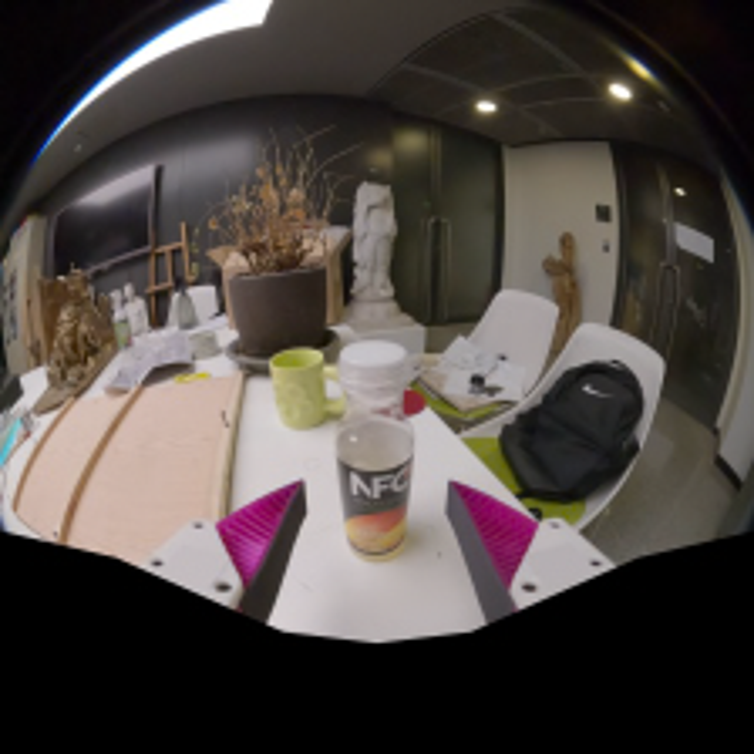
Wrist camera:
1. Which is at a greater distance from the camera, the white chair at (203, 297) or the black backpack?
the white chair
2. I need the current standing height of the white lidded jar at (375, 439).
approximately 18.8 cm
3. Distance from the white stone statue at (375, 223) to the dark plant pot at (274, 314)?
approximately 192.3 cm
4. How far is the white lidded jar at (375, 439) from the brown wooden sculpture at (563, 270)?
approximately 336.4 cm
